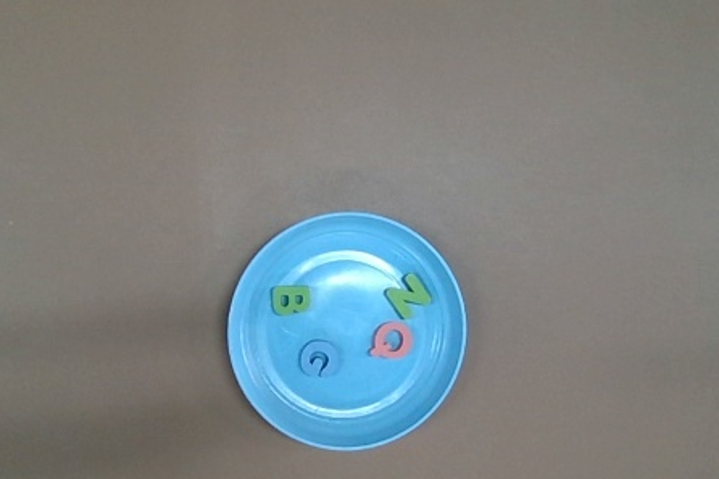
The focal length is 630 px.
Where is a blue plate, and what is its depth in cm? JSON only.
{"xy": [347, 324], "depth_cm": 53.5}
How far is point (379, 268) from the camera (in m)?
0.533
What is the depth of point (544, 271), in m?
0.556
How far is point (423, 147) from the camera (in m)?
0.535
